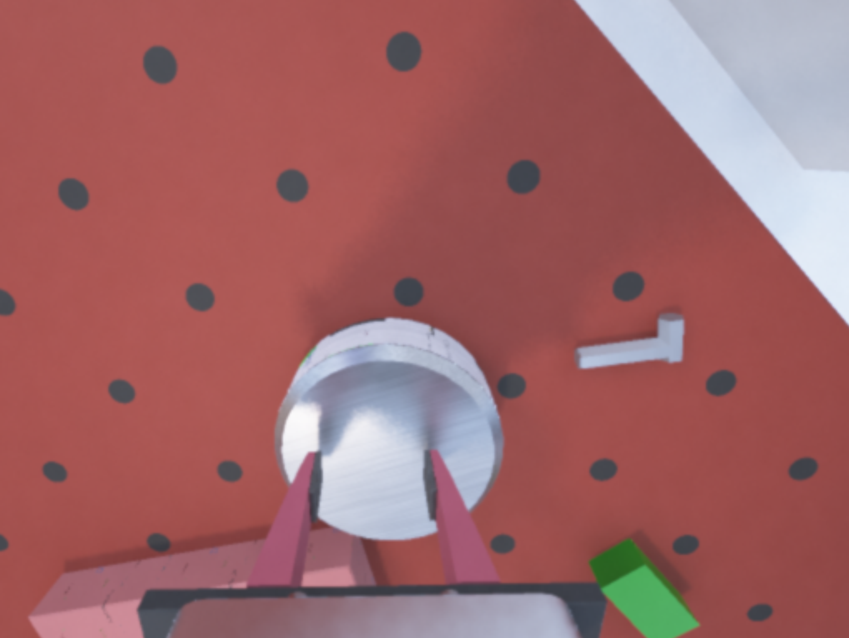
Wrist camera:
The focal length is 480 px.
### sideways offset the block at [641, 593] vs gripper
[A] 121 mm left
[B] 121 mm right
[B]

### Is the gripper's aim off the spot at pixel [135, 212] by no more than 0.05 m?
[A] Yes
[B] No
[B]

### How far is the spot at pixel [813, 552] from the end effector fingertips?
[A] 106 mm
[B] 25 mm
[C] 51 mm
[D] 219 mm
[D]

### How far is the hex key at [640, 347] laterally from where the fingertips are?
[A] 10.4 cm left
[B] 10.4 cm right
[B]

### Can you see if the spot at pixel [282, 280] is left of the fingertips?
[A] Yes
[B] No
[A]

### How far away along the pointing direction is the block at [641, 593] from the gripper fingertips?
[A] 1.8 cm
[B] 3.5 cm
[A]

